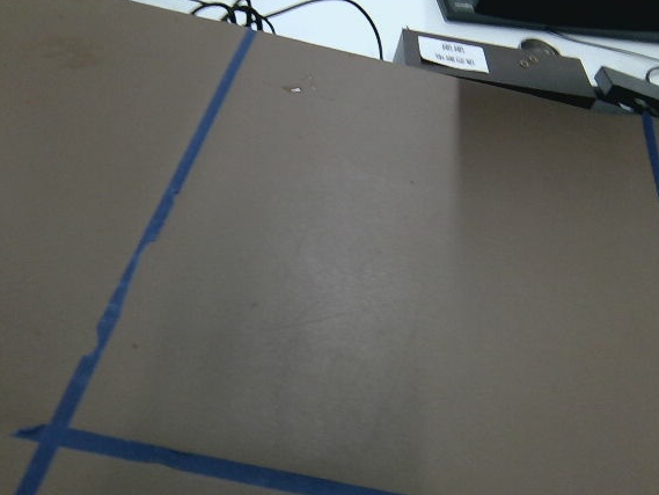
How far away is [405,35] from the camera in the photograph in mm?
623

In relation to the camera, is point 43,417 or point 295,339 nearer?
point 43,417

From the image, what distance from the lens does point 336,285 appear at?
361mm

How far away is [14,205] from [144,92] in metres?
0.143

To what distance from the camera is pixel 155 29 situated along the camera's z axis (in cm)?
49.6

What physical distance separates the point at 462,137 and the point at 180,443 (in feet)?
1.118

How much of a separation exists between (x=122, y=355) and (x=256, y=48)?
32.0 centimetres

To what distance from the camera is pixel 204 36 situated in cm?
50.1

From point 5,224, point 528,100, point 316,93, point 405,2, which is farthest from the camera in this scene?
point 405,2

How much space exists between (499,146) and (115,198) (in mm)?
322

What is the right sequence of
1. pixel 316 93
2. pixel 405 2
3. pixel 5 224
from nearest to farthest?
1. pixel 5 224
2. pixel 316 93
3. pixel 405 2

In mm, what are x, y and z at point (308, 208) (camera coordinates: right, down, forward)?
(-15, -29, 398)

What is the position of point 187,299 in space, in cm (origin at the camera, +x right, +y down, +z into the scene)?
(-8.9, 3.3, 33.8)

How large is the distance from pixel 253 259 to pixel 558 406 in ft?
0.717

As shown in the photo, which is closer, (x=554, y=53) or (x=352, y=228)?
(x=352, y=228)

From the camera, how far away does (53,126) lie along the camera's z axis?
1.329ft

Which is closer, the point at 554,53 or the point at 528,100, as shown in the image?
the point at 528,100

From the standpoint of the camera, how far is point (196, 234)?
0.368 metres

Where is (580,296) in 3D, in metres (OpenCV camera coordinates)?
(0.184, 0.036, 0.389)

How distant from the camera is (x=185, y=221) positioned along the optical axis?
373 mm

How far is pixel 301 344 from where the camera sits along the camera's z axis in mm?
332

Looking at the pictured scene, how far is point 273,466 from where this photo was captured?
286 millimetres

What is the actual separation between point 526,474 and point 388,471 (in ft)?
0.268
